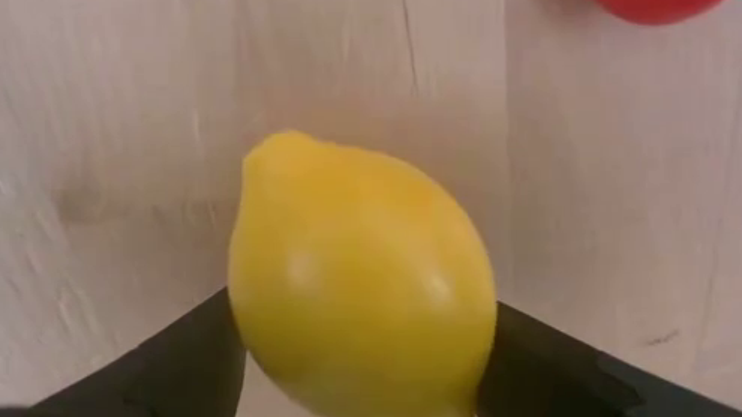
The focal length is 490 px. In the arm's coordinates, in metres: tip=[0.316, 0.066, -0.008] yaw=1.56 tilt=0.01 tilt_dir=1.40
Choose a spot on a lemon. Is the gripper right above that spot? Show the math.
Lemon: at (360, 284)
Going straight down, the gripper lands at: (357, 315)
Gap right in the image ≈ -0.002 m
Gap up in the image ≈ 0.021 m
Image right, in the arm's axes = (cos(yaw), sin(yaw)) = (cos(1.56), sin(1.56)) = (0.011, 1.000)
Image up, in the arm's axes = (-sin(yaw), cos(yaw)) = (-1.000, 0.011)
Move = gap right × image right + gap up × image up = -0.002 × (0.011, 1.000) + 0.021 × (-1.000, 0.011) = (-0.021, -0.002) m
Target = tip + move = (0.316, 0.066) + (-0.021, -0.002) = (0.295, 0.064) m
Length of the move = √((-0.021)² + (-0.002)²) = 0.021 m
Lined up (within 0.02 m)? 0.021 ≥ 0.02, so no
